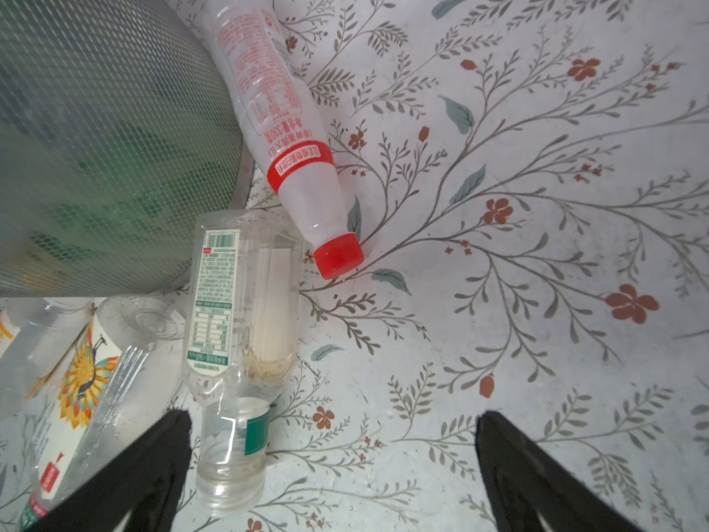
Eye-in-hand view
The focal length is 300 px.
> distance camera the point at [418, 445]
178 mm.
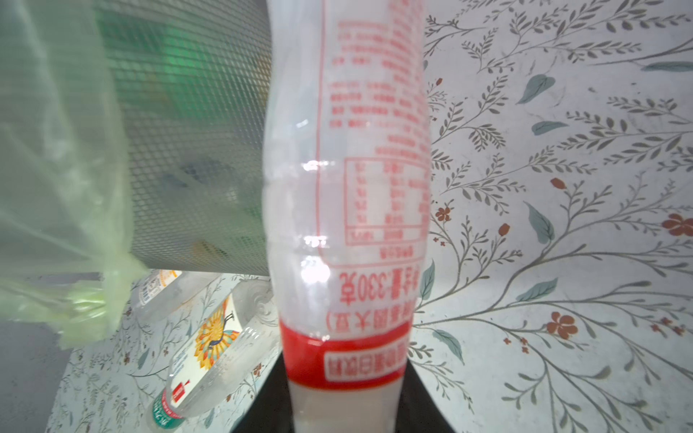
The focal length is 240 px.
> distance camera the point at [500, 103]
226 mm.
